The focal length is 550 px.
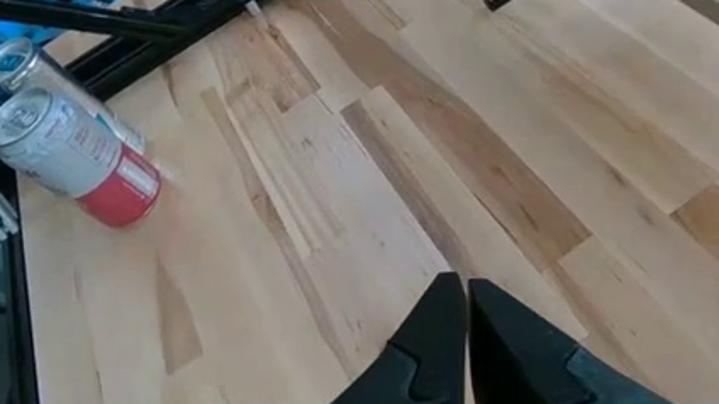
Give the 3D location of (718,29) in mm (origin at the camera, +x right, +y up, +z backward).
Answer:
(269, 130, -382)

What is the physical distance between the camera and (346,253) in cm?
40.9

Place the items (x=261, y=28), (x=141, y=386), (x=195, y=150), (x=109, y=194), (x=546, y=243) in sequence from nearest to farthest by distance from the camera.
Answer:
1. (x=546, y=243)
2. (x=141, y=386)
3. (x=109, y=194)
4. (x=195, y=150)
5. (x=261, y=28)

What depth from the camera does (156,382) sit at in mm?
414

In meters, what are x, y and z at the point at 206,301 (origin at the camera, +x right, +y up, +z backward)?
(-0.115, -0.076, -0.436)

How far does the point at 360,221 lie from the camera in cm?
41.8

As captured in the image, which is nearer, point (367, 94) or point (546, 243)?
point (546, 243)

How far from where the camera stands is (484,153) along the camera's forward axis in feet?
1.336

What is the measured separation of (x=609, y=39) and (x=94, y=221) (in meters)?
0.479

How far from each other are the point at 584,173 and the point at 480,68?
0.450ft

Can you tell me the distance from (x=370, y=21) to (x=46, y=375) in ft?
1.348

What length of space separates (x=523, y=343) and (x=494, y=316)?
10 millimetres

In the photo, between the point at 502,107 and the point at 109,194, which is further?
the point at 109,194

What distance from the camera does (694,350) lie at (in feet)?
0.932

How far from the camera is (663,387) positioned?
0.281 metres

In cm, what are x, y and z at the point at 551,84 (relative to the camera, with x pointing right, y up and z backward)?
(15.1, 9.3, -41.6)

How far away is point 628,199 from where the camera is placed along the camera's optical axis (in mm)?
344

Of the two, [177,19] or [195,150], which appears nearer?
[195,150]

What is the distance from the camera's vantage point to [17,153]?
42.5cm

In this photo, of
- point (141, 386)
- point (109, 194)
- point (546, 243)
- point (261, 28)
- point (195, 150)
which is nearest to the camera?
point (546, 243)

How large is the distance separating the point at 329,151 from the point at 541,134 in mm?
175

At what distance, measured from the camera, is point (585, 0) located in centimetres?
44.7

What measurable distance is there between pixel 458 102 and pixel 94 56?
0.439 metres
